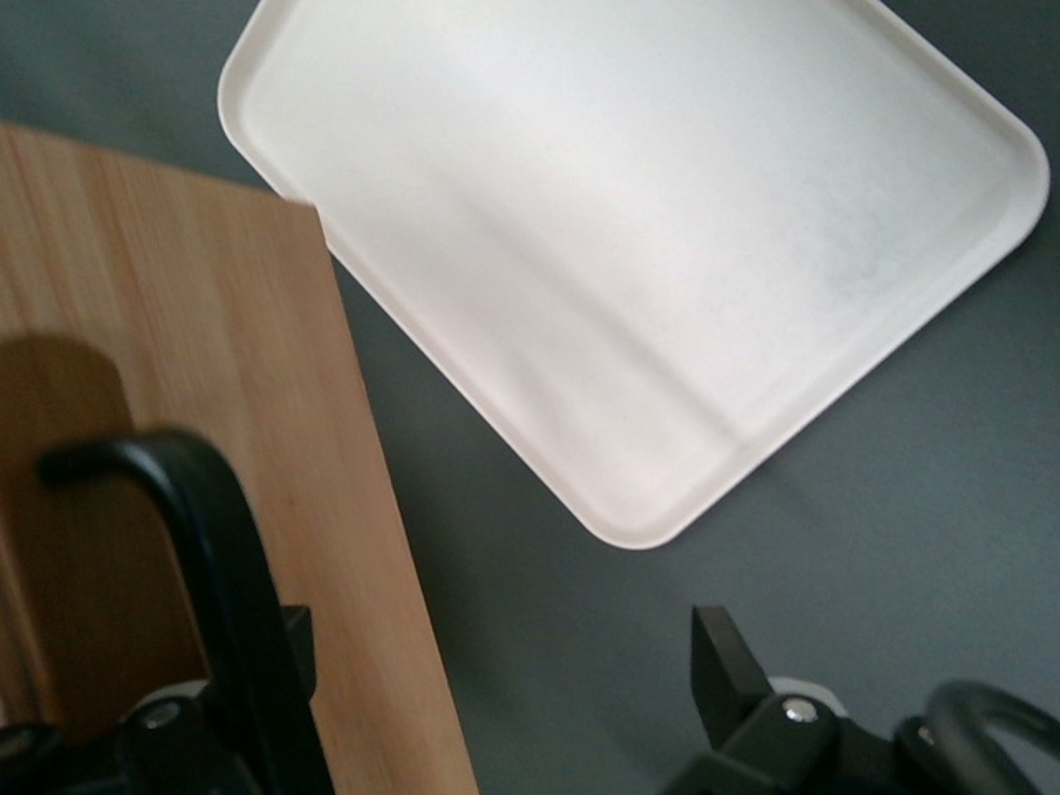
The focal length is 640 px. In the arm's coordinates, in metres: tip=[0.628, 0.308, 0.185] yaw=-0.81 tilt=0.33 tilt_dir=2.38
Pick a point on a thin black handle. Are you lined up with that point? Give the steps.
Thin black handle: at (199, 547)
Going straight down, the gripper lands at: (644, 443)
Gap right in the picture ≈ -0.028 m
Gap up in the picture ≈ 0.036 m, after correcting for the viewing angle (in raw pixels, the point is below the landing spot)
Picture right, in the arm's axes = (cos(yaw), sin(yaw)) = (cos(-0.81), sin(-0.81)) = (0.689, -0.724)
Picture up, in the arm's axes = (-sin(yaw), cos(yaw)) = (0.724, 0.689)
Move = gap right × picture right + gap up × picture up = -0.028 × (0.689, -0.724) + 0.036 × (0.724, 0.689) = (0.007, 0.045) m
Goal = tip + move = (0.628, 0.308) + (0.007, 0.045) = (0.635, 0.353) m
Distance to move = √(0.007² + 0.045²) = 0.046 m
Lined up (within 0.02 m)? 0.046 ≥ 0.02, so no
